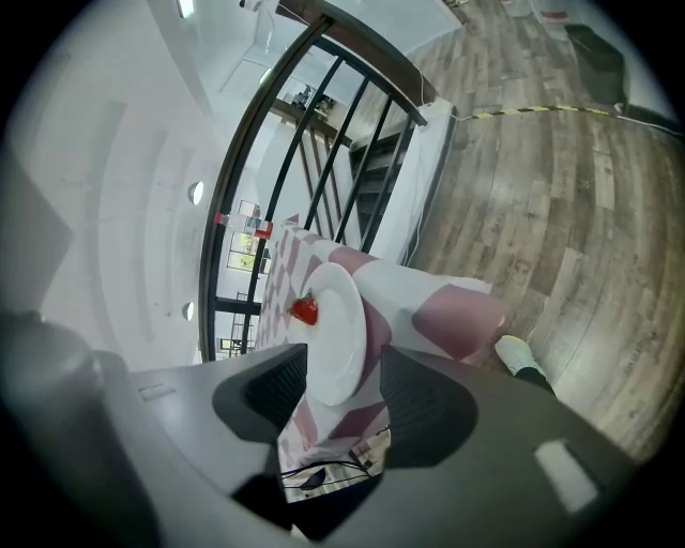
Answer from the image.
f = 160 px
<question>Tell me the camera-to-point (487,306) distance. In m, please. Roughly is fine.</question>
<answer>0.09</answer>
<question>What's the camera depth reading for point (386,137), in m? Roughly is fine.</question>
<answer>1.46</answer>
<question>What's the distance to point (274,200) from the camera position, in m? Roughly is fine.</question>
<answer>0.66</answer>
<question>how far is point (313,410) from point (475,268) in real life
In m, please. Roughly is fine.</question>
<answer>0.86</answer>
